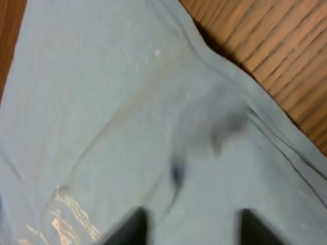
<question>What lateral correction lines the TCP up with the shirt fabric @ (99, 103)? No need to be exact. Tell me briefly.</question>
<answer>Close to 9 cm to the left.</answer>
<question>How far away does the shirt fabric @ (99, 103) sit from the point where this was shot? No need to be exact. Tell me briefly.</question>
<answer>Estimated at 24 cm.</answer>
